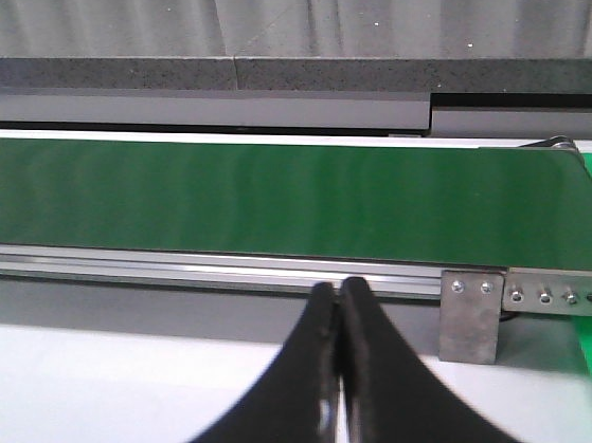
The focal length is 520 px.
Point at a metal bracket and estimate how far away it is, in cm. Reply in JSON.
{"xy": [470, 292], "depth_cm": 29.1}
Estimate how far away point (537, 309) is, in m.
0.286
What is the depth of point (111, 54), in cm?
61.7
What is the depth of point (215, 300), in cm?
37.3
